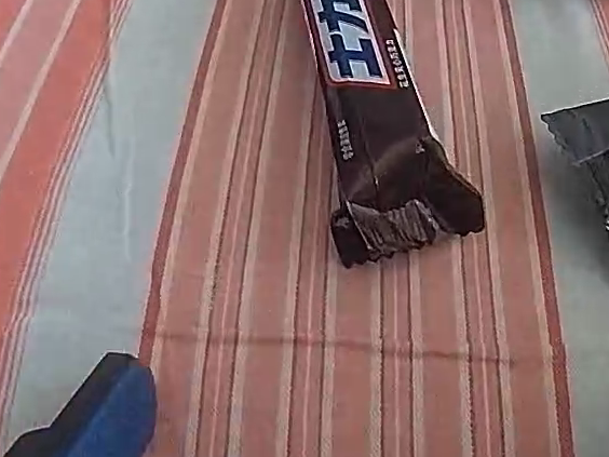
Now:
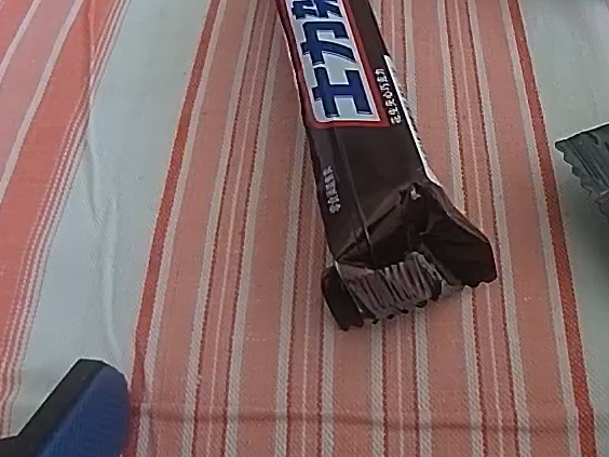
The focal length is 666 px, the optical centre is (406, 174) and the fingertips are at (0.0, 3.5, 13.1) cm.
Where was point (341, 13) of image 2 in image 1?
out of view
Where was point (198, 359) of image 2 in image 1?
[211, 285]
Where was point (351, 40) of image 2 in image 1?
[365, 13]
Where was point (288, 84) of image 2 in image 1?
[301, 46]
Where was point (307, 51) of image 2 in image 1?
[324, 19]
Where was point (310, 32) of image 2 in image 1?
[327, 3]
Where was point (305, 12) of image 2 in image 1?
out of view
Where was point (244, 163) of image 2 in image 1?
[258, 112]
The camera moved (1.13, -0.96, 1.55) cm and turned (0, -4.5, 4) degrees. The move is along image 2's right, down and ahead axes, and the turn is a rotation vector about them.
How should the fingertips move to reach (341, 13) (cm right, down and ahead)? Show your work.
Same point in image 1: out of view, so can't triangulate
Depth by eye ≈ 14.4 cm
Right of the camera = (x − centre x) × depth ÷ focal length = (341 − 406) × 14.4 ÷ 666 = -1.4 cm
Down from the camera = (y − centre y) × depth ÷ focal length = (13 − 174) × 14.4 ÷ 666 = -3.5 cm
From the fingertips = (right, down, depth) − fingertips = (-1.4, -3.5, 14.4) − (0.0, 3.5, 13.1) = (-1.4, -7.0, 1.3) cm
Between the fingers? no
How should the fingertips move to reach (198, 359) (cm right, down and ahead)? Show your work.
Same point in image 1: (211, 285)
Lens distortion: large, but it has little effect on this depth
With the camera's turn undone = (211, 285) rotated by (0, 4.5, -4) degrees = (275, 294)
Disparity in x = 275 − 198 = 77 px
Pixels from centre = 275 − 406 = -131 px
Depth = (focal length × move right − pixels from centre × move ahead) ÷ disparity = (666 × 1.13 − (-131) × 1.55) ÷ 77 = (752.58 − (-203.05)) ÷ 77 = 955.63 ÷ 77 = 12.4 cm
Right of the camera ≈ -4.1 cm
Down from the camera ≈ 3.7 cm
From the fingertips = (right, down, depth) − fingertips = (-4.1, 3.7, 12.4) − (0.0, 3.5, 13.1) = (-4.1, 0.2, -0.7) cm
Between the fingers? maybe
